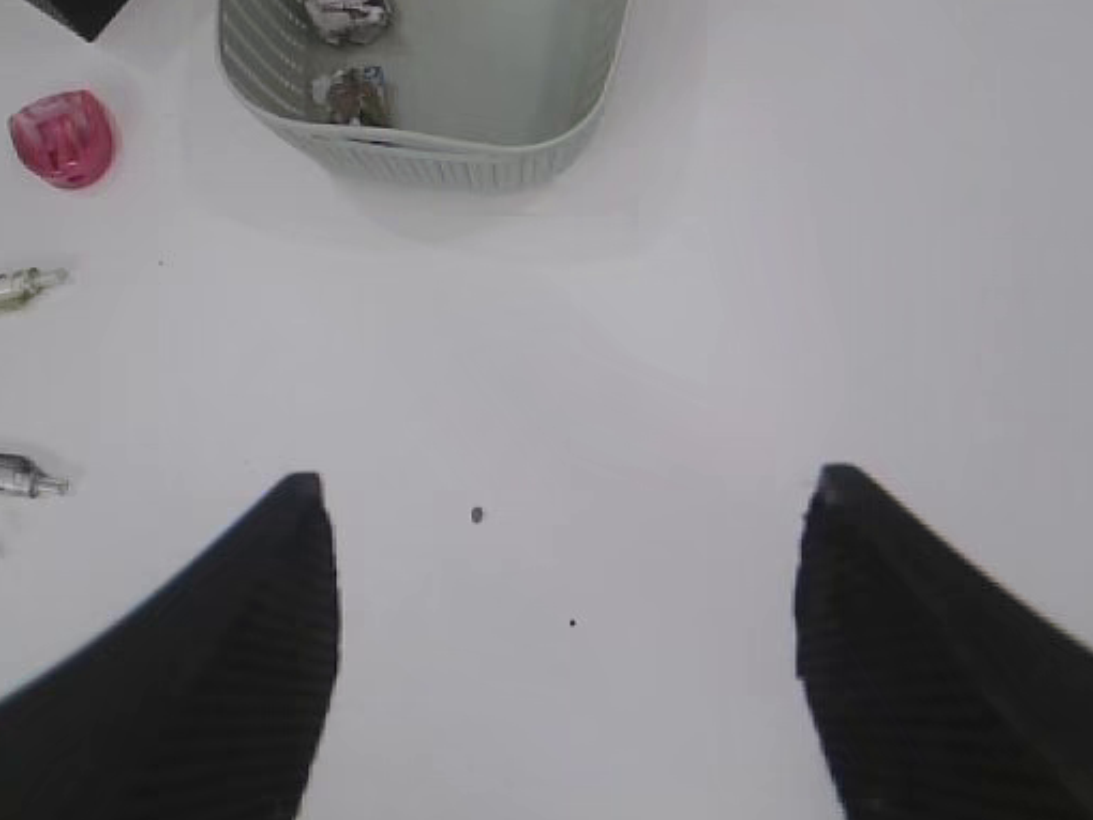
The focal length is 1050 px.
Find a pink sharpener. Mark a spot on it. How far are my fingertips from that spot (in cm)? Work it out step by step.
Where the fingertips would meet: at (563, 498), depth ≈ 12.1 cm
Pink sharpener: at (63, 131), depth ≈ 45.9 cm
Forward = object depth - fingertip depth = 45.9 - 12.1 = 33.8 cm
Right of the fingertips ≈ -22.0 cm
Down from the fingertips ≈ -8.9 cm
Distance = √(forward² + right² + down²) = √(33.8² + (-22.0)² + (-8.9)²) = 41.3 cm
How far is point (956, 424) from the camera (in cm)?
45.3
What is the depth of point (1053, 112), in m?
0.49
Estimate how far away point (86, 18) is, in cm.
47.3
